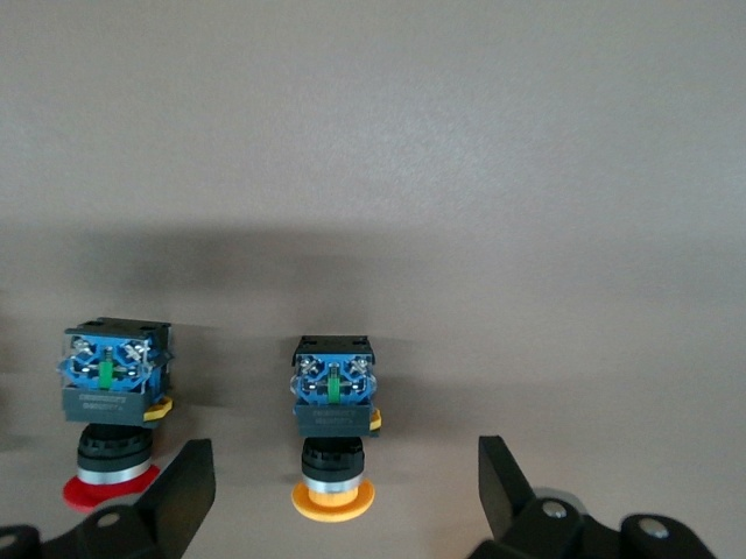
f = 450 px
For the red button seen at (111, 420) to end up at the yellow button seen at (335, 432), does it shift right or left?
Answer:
right
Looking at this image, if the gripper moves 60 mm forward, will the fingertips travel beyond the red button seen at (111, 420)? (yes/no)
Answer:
yes
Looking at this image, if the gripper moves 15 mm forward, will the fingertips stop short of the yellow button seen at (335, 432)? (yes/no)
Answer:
yes
